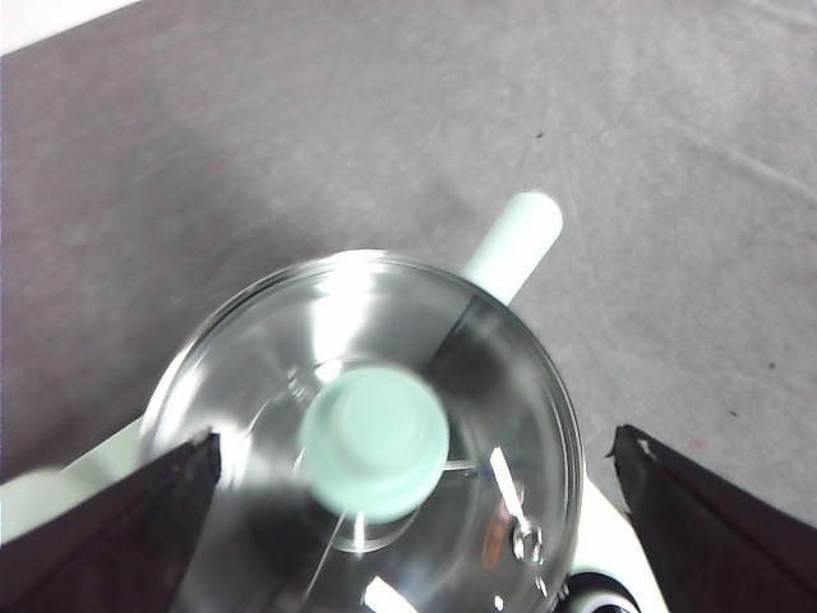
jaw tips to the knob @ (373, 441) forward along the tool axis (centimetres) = 4.1
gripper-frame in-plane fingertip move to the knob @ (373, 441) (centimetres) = 1.4 to the left; 2.6 down
